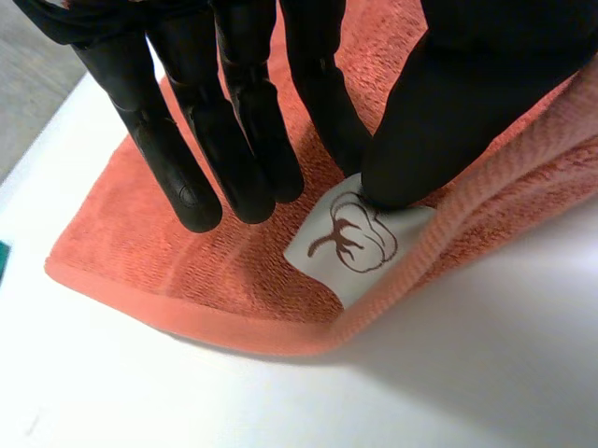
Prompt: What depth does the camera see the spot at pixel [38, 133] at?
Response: It's roughly 65.5 cm from the lens.

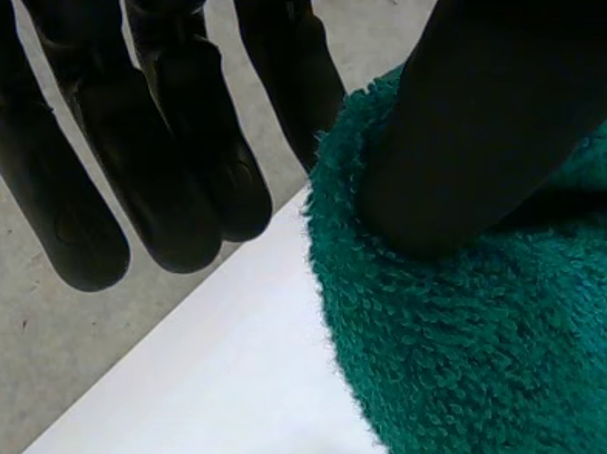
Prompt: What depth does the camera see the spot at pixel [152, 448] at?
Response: It's roughly 42.9 cm from the lens.

